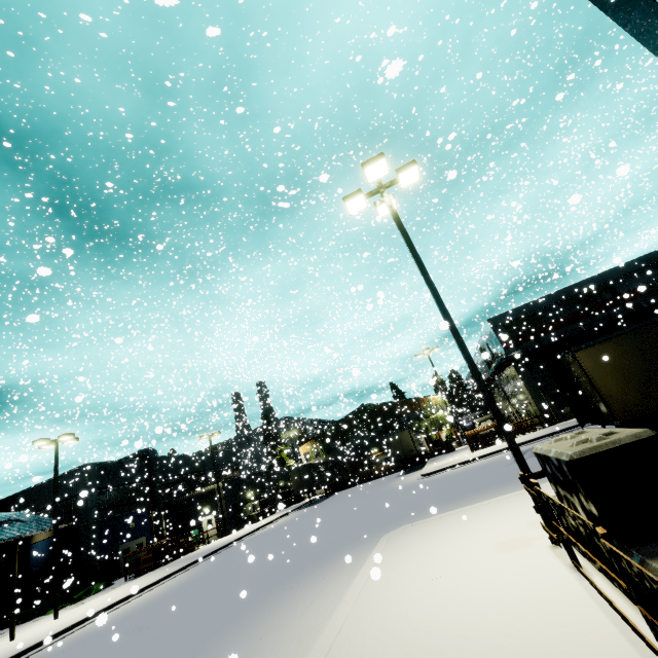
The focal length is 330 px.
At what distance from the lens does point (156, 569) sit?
2511cm

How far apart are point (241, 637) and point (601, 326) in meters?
34.3

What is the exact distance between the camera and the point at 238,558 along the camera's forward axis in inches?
738

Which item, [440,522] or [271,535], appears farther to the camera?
[271,535]

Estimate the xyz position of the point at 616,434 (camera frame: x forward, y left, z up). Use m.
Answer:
(4.15, -3.62, -1.33)

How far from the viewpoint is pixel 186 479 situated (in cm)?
4081

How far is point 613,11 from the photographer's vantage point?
30.6ft

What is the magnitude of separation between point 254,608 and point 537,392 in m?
29.5

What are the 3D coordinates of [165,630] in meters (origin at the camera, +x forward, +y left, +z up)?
(10.28, 5.12, -9.43)

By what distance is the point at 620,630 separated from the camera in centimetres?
362

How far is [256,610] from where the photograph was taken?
923 centimetres

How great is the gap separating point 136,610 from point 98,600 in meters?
7.71

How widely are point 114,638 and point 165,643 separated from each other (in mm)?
2428

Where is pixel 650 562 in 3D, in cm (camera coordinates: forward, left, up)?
(315, -308, -224)

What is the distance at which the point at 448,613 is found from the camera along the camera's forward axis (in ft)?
16.8

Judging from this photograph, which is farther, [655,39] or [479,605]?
[655,39]

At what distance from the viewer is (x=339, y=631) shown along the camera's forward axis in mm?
5770

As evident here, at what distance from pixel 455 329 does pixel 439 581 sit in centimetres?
537

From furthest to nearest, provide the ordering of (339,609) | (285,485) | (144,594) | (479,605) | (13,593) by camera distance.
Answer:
1. (285,485)
2. (13,593)
3. (144,594)
4. (339,609)
5. (479,605)

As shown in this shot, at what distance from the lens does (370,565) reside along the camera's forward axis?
8.52 meters

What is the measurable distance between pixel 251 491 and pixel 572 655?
3796 centimetres

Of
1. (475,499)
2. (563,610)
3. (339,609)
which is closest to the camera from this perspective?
(563,610)
